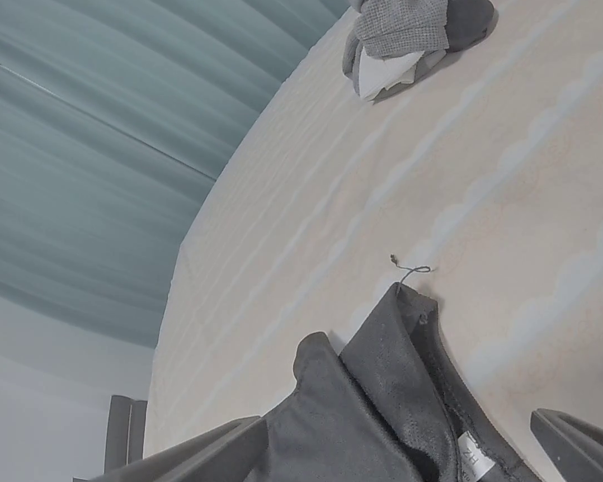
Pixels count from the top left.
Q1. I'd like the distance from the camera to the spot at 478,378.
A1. Approximately 10.6 centimeters.

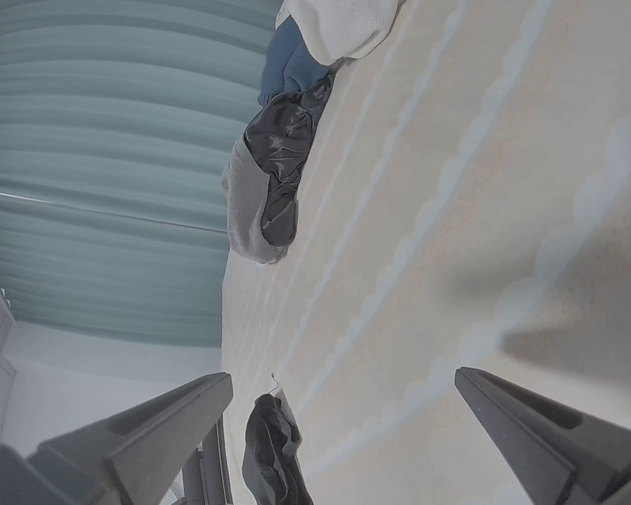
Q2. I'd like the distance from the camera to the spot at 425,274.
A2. Approximately 14.2 centimeters.

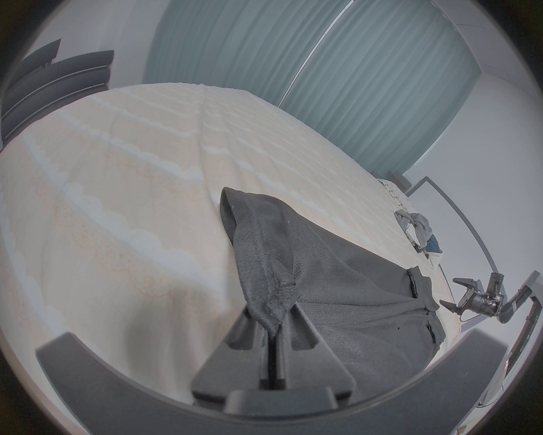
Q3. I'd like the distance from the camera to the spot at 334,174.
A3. Approximately 39.7 centimeters.

